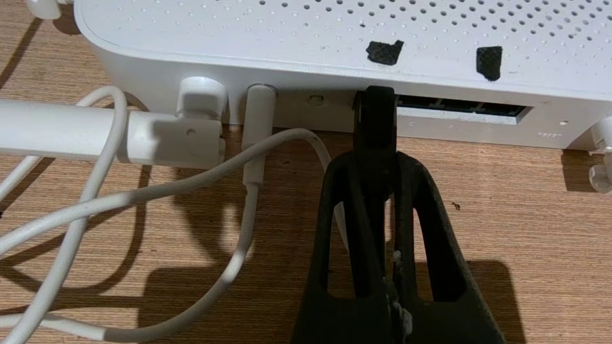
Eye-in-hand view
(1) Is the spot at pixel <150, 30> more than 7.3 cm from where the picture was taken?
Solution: yes
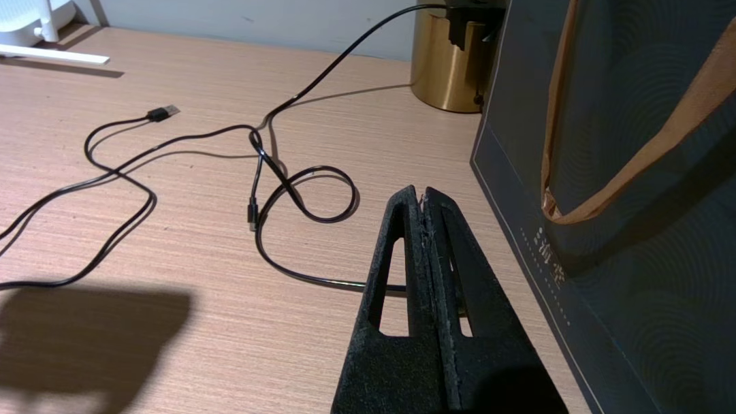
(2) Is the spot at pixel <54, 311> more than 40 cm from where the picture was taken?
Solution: no
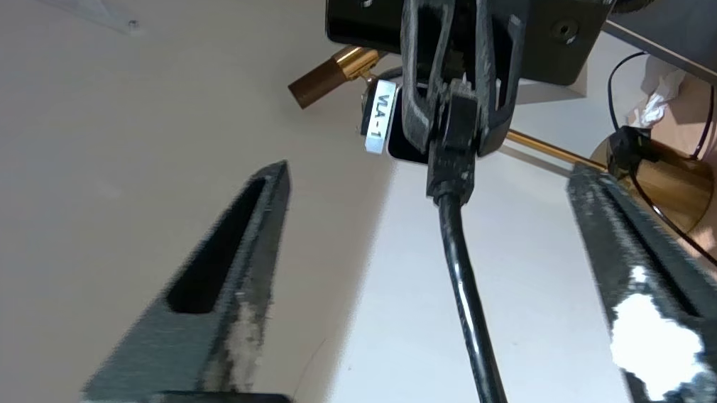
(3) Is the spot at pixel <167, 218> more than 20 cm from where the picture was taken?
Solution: yes
